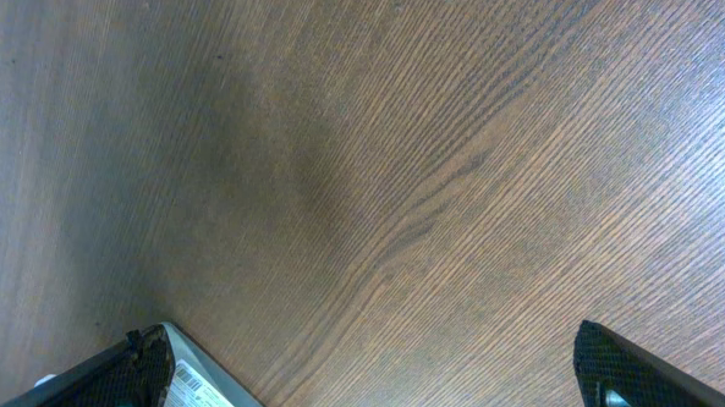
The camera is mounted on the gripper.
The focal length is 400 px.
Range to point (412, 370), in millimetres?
The depth is 276 millimetres.
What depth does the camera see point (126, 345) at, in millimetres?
It's roughly 81 millimetres from the lens.
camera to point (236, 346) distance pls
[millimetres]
About 332 millimetres from the camera.
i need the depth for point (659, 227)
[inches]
It's about 7.9 inches away.
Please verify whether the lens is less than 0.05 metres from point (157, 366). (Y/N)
N
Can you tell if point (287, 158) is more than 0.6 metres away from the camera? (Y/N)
N
